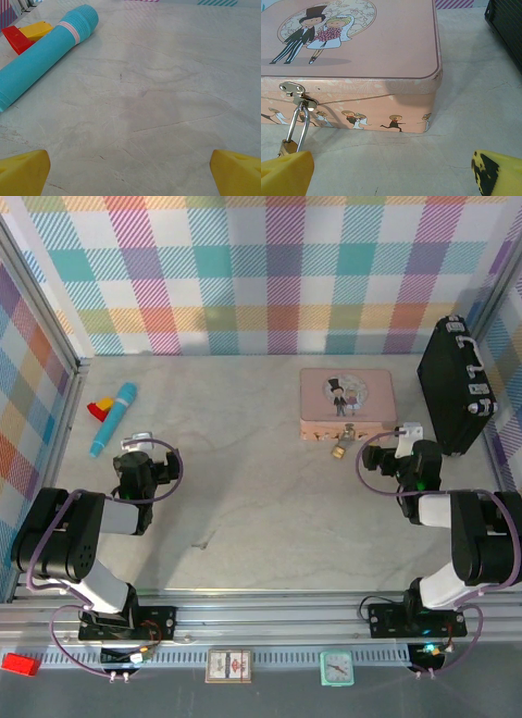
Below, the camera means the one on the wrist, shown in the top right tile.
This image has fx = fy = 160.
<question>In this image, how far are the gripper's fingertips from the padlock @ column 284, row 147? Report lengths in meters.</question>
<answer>0.124 meters.</answer>
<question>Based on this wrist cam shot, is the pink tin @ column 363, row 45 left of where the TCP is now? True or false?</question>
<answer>True.</answer>
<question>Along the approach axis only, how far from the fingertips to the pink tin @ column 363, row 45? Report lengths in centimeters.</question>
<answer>8.6 centimeters.</answer>
